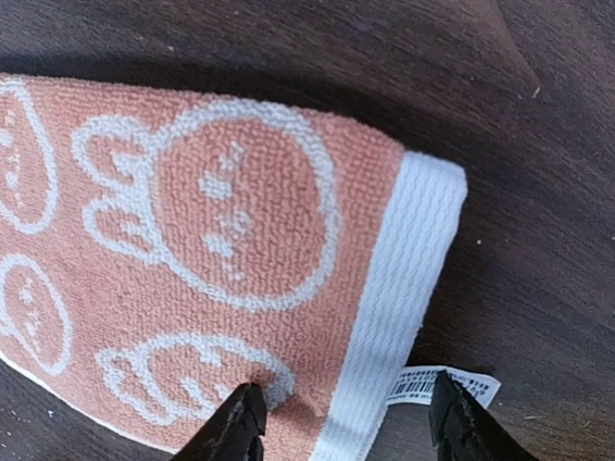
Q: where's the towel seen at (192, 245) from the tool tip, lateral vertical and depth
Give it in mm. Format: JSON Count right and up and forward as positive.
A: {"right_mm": -36, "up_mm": 46, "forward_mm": 8}
